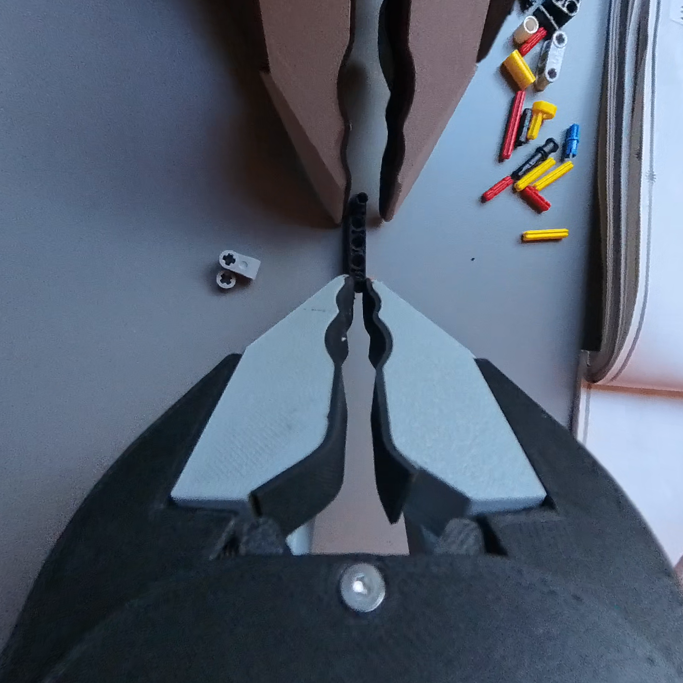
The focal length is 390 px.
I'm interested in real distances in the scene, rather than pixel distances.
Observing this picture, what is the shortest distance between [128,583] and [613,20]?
0.908ft

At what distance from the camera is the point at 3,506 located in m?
0.157

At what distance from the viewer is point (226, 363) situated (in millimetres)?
95

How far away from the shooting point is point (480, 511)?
2.50 inches

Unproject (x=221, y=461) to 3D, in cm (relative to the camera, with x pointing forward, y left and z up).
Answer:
(7.3, 2.2, -2.1)

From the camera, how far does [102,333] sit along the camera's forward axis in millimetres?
156

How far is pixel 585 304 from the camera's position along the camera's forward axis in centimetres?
19.1

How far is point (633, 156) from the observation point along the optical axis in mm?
170

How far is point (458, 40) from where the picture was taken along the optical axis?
10.8 centimetres

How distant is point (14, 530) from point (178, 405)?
0.129 meters

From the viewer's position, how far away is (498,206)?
17.8 cm

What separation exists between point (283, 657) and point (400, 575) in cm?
1.6

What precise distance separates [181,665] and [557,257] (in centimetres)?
20.3

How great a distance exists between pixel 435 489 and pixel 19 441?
0.535 feet

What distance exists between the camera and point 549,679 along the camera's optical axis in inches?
1.72

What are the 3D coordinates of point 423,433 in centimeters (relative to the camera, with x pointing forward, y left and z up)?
(7.7, -1.6, -1.8)

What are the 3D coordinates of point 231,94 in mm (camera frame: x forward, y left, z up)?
(153, 44, 100)

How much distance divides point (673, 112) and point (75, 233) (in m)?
0.267
